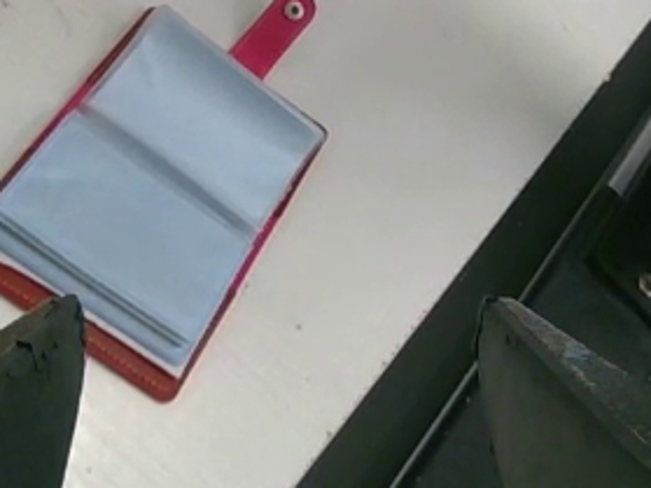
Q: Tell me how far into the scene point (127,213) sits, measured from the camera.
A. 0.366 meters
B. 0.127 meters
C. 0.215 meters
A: A
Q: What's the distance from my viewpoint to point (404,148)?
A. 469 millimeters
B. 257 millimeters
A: A
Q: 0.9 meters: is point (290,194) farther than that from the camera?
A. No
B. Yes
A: A
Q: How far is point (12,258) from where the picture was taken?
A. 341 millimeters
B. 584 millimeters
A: A
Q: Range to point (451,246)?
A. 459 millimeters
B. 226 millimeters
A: A
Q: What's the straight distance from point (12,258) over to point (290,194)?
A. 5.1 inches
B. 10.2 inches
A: A
